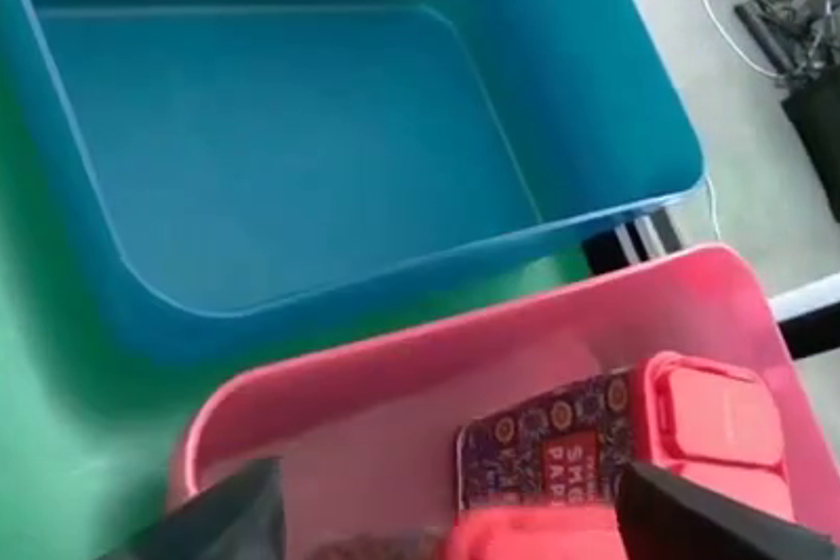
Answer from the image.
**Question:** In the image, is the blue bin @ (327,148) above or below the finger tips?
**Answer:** above

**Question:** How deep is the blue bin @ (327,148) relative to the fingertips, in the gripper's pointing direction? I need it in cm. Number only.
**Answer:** 12.7

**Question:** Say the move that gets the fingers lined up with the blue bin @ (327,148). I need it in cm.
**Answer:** 3.2 left; 4.6 up

